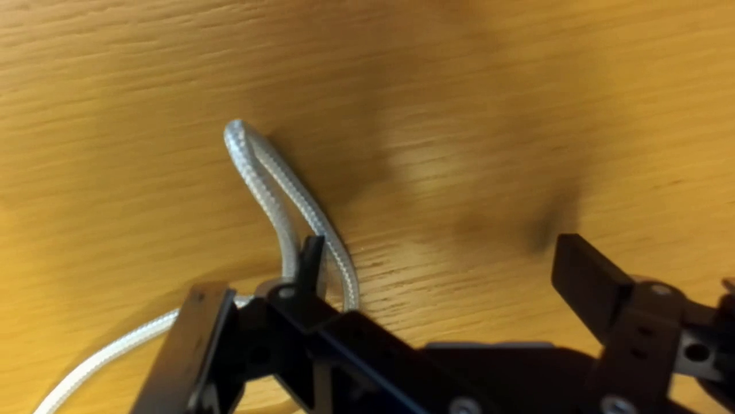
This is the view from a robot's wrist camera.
The distance from the camera to the point at 84,324 is 15.9 cm.
The distance from the camera to the point at 180,53 is 14.3 cm.
The distance from the camera to the point at 635,286 is 11.5 cm.
The distance from the camera to the point at 476,58 is 15.3 cm.
The distance from the camera to the point at 236,276 is 16.1 cm.
